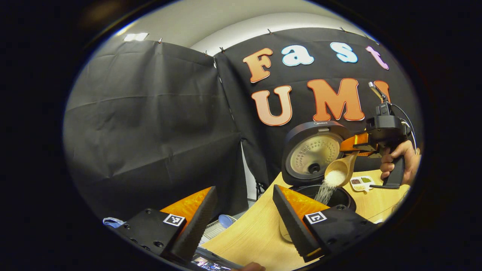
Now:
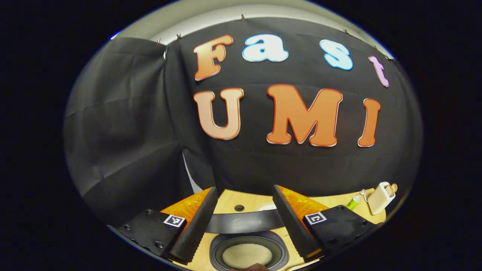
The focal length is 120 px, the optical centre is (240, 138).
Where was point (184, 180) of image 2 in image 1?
[241, 170]
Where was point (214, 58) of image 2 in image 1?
[263, 66]
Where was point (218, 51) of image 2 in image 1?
[264, 60]
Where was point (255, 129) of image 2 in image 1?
[302, 114]
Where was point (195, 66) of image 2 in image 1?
[248, 72]
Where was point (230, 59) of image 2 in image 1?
[274, 65]
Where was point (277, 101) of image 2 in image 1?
[315, 90]
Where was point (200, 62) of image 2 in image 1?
[251, 69]
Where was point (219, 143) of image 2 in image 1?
[274, 130]
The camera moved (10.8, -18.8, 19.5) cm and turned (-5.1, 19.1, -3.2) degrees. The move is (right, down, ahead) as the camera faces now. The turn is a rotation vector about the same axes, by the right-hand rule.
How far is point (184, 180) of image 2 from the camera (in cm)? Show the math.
Same point in image 1: (241, 170)
Lens distortion: too large to triangulate
Depth by eye ≈ 96.5 cm
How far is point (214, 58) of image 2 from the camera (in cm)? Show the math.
Same point in image 1: (263, 66)
Lens distortion: too large to triangulate
Depth by eye ≈ 56.6 cm
